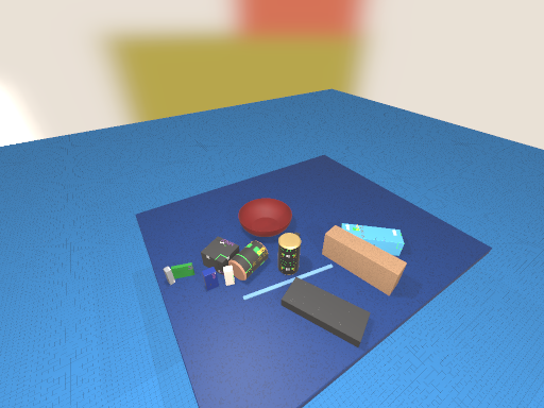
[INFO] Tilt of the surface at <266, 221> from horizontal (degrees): 2
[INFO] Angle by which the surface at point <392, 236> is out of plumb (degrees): 89
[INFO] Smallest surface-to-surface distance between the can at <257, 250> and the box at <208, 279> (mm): 44
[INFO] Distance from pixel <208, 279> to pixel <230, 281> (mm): 63
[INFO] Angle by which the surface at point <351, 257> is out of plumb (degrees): 0
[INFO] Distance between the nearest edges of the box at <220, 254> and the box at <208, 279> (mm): 25
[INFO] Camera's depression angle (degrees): 37
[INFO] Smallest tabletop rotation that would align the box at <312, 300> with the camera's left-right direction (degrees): 32
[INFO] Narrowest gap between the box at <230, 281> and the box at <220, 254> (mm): 16
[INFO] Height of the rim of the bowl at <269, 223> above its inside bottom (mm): 60
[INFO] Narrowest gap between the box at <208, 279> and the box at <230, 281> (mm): 20
